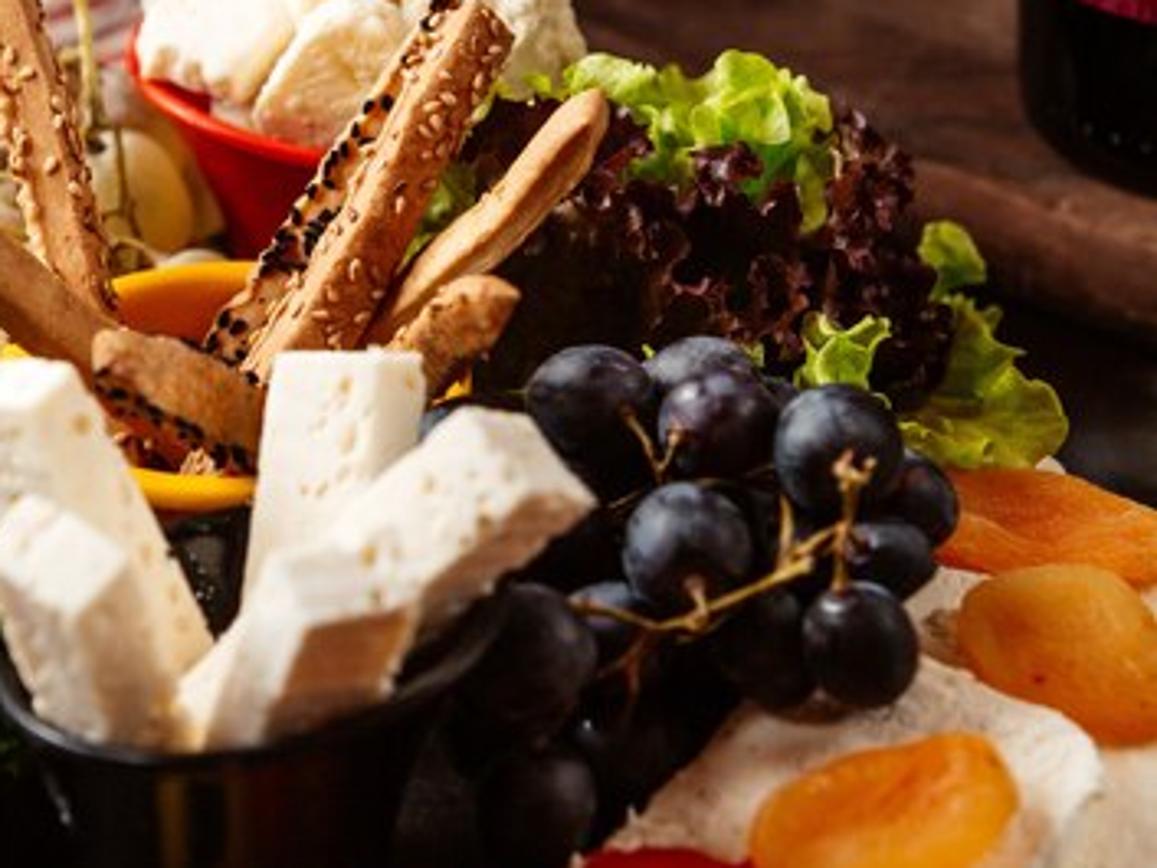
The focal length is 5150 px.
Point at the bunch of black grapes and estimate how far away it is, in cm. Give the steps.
Position in the image: (689, 581)
Edges: (480, 823), (860, 391)
Apparent size = √((860 − 480)² + (823 − 391)²) = 575 px
True size ≈ 8.7 cm
Depth = focal length × true size / apparent size = 5150 × 8.7 / 575 = 77.9 cm
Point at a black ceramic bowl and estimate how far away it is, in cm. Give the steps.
Position in the image: (244, 810)
Edges: (73, 856), (493, 633)
Apparent size = √((493 − 73)² + (856 − 633)²) = 476 px
True size ≈ 6.9 cm
Depth = focal length × true size / apparent size = 5150 × 6.9 / 476 = 74.7 cm
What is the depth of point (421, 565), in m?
0.734
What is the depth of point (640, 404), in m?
0.811
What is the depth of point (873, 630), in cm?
76.5
